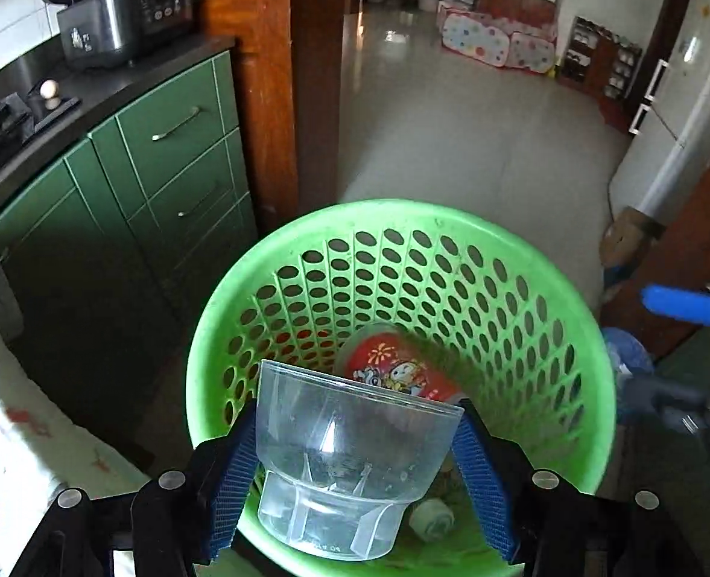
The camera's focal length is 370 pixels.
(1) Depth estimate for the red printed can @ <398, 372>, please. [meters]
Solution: 0.31 meters
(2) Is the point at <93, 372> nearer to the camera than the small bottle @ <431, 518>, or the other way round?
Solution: The small bottle @ <431, 518>
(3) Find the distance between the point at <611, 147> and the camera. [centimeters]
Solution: 213 centimeters
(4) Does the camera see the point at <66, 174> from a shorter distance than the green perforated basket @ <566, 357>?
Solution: Nope
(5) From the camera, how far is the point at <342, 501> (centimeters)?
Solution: 9 centimeters
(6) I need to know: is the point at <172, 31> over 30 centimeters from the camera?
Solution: Yep
